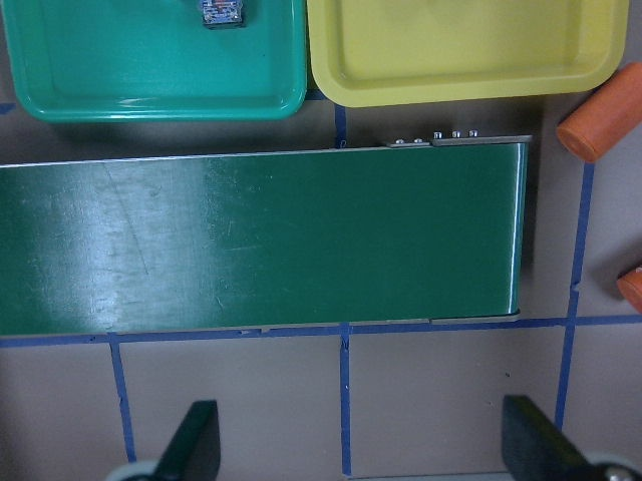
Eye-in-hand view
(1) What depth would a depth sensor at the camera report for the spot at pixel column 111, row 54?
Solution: 0.413 m
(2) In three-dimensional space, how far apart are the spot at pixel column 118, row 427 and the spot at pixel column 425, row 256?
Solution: 0.391 m
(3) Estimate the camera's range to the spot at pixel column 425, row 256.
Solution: 0.394 m
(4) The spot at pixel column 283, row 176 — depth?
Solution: 0.376 m
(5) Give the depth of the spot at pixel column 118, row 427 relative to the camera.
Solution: 0.519 m
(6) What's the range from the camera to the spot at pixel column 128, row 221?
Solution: 0.387 m
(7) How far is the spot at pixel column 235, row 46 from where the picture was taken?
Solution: 0.412 m
